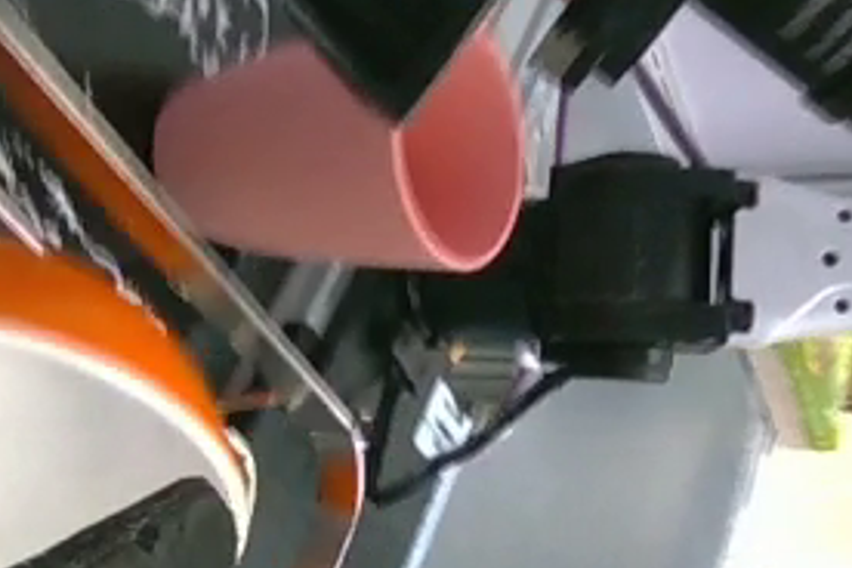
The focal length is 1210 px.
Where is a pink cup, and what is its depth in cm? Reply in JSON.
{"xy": [279, 162], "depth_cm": 36.5}
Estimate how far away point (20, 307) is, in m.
0.213
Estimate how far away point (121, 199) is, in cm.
37.9
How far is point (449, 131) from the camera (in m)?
0.405
